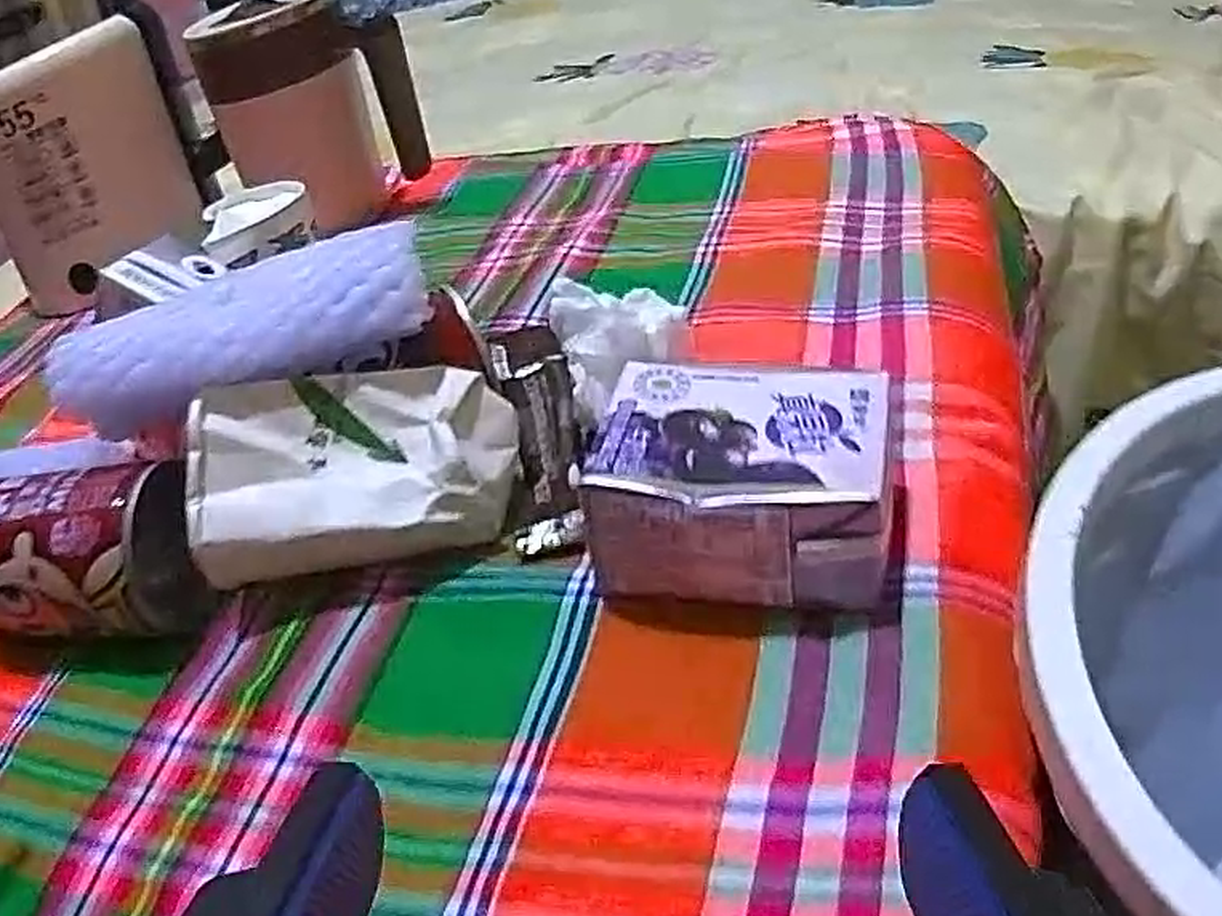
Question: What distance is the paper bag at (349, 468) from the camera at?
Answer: 0.258 m

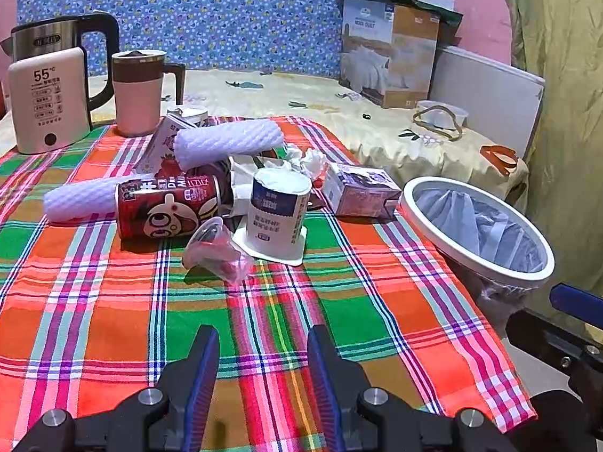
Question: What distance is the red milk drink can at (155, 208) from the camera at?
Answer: 0.243 m

